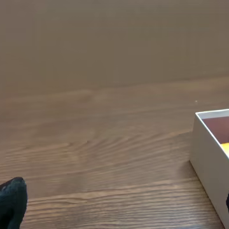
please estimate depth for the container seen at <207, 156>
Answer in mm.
264
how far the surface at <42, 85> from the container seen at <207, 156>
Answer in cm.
48.7
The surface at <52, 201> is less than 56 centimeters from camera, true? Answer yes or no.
yes
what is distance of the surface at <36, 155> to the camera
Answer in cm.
38.3
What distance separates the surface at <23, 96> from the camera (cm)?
60.6
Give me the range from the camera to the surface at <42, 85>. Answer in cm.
59.9
